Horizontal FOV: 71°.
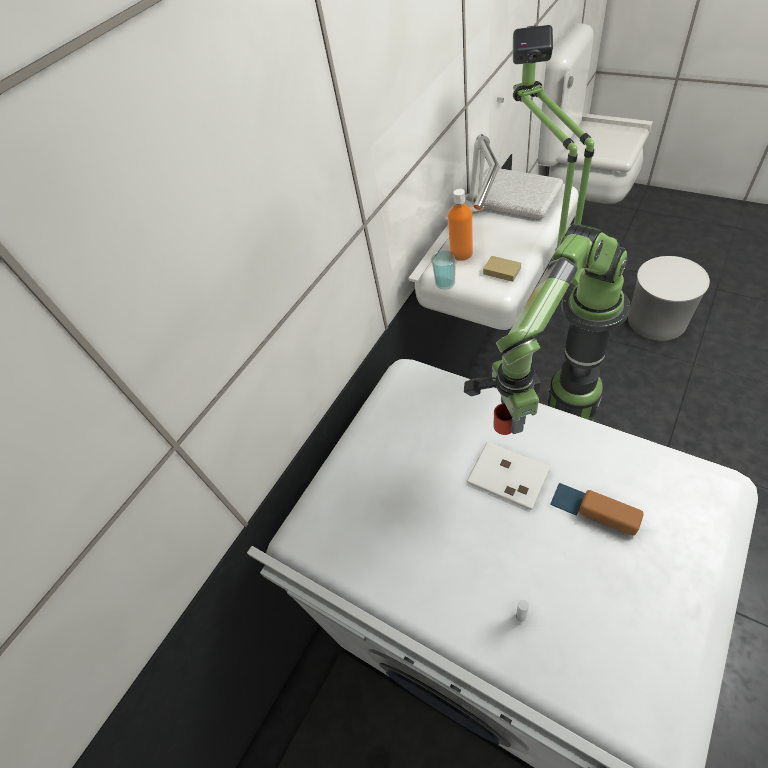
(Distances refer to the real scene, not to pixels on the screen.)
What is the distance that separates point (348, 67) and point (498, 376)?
27.63 inches

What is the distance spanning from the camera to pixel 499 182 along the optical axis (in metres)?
1.722

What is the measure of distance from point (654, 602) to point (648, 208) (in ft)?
8.590

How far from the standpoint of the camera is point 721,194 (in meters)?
2.980

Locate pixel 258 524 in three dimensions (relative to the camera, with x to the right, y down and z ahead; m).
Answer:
(-0.316, 0.354, 1.349)

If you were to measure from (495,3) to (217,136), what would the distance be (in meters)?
1.166

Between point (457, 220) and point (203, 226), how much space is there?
777 mm

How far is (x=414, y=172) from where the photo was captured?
147.3cm

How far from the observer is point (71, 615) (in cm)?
92.4

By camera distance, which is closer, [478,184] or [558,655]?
[558,655]

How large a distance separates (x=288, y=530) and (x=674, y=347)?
2004mm

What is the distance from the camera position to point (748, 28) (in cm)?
239.6

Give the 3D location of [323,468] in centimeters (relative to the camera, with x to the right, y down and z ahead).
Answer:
(-15.3, 21.4, 135.3)

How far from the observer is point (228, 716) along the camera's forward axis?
1.547 m

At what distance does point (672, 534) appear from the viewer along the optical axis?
1.118m

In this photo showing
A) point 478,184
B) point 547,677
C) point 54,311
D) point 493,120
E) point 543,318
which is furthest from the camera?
point 493,120

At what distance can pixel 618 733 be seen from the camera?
0.931m

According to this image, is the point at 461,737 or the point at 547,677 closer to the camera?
the point at 547,677

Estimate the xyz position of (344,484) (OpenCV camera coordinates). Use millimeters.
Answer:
(-96, 244, 1302)

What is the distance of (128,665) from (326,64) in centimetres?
126.5

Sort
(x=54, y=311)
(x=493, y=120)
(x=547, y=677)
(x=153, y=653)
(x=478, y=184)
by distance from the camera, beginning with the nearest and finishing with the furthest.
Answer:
1. (x=54, y=311)
2. (x=547, y=677)
3. (x=153, y=653)
4. (x=478, y=184)
5. (x=493, y=120)

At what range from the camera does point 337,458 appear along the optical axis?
1353 millimetres

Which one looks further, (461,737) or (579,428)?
(461,737)
